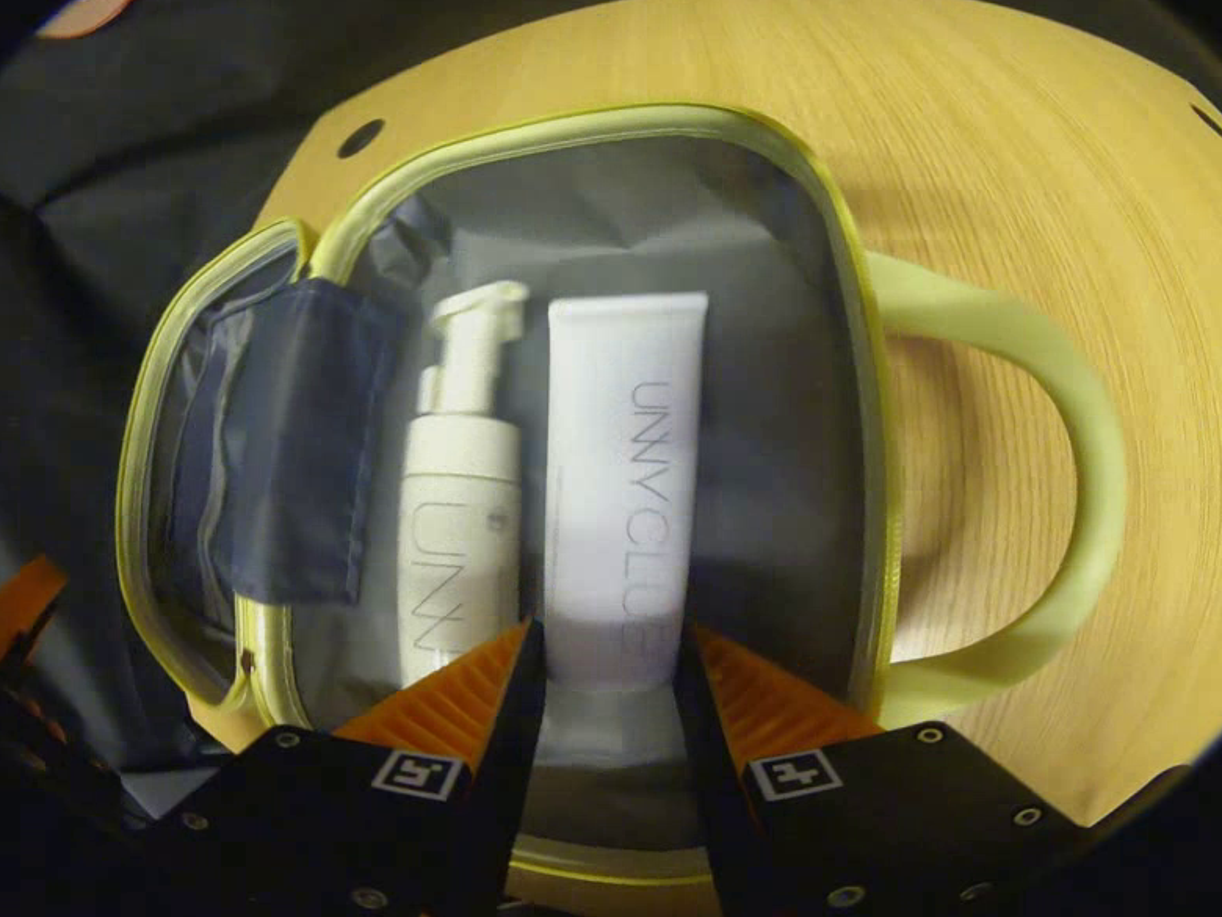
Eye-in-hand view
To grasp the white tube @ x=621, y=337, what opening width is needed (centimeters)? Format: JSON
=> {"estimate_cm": 3.9}
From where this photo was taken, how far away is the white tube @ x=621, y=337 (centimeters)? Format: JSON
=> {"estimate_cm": 13.4}
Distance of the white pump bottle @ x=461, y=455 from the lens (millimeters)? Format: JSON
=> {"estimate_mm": 164}
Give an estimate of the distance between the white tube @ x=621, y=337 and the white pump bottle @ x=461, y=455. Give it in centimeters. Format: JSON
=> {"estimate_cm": 7.2}
